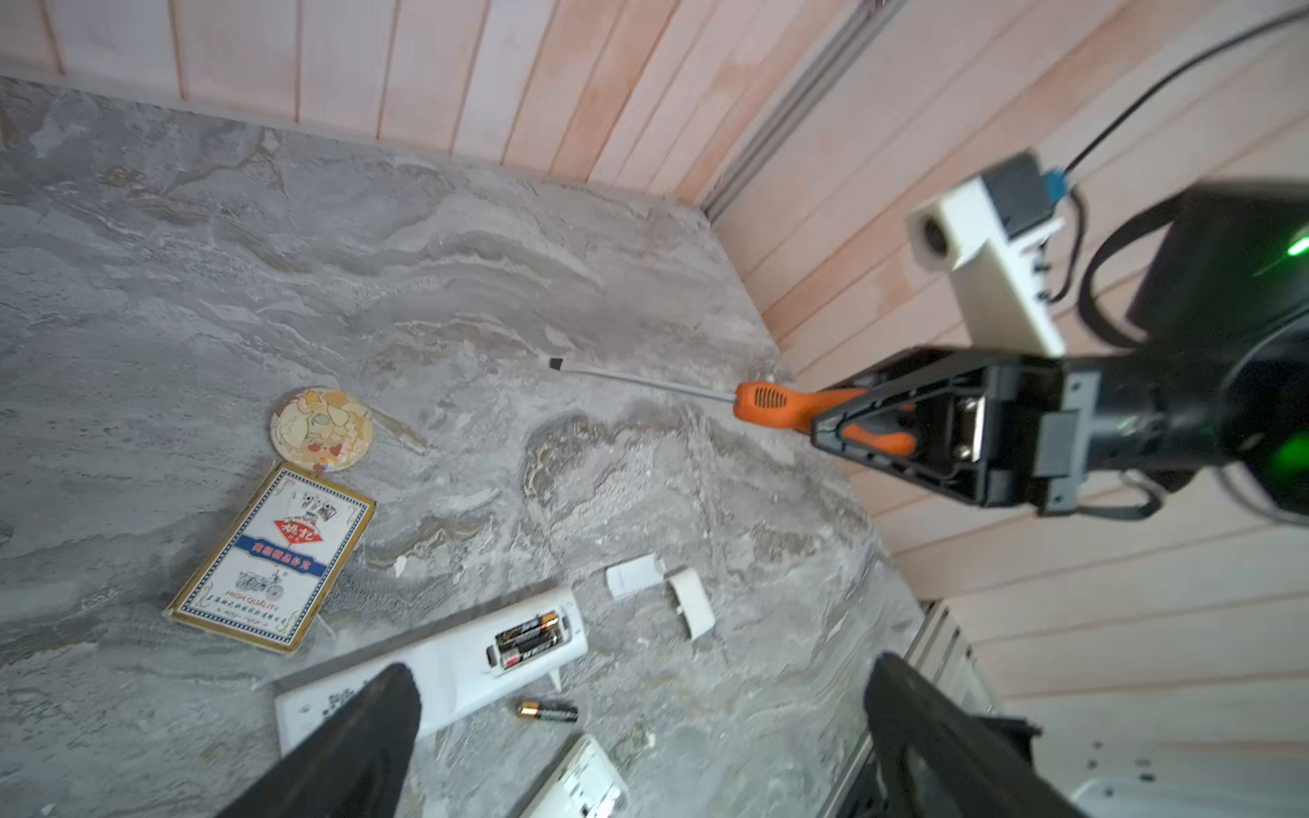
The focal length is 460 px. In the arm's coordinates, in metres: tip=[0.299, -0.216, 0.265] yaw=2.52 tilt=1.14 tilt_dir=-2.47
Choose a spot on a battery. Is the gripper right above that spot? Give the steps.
Battery: at (552, 711)
Where the gripper would land: (408, 735)
Error right in the picture ≈ 0.088 m
Error up in the picture ≈ 0.014 m
Picture right, in the arm's axes = (cos(yaw), sin(yaw)) = (cos(2.52), sin(2.52)) = (-0.813, 0.582)
Picture up, in the arm's axes = (-sin(yaw), cos(yaw)) = (-0.582, -0.813)
Move = error right * picture right + error up * picture up = 0.088 * (-0.813, 0.582) + 0.014 * (-0.582, -0.813) = (-0.080, 0.040) m
New position = tip + move = (0.299, -0.216) + (-0.080, 0.040) = (0.219, -0.176) m
Distance to move = sqrt((-0.080)^2 + 0.040^2) = 0.089 m
Lined up (within 0.02 m)? 0.089 >= 0.02, so no
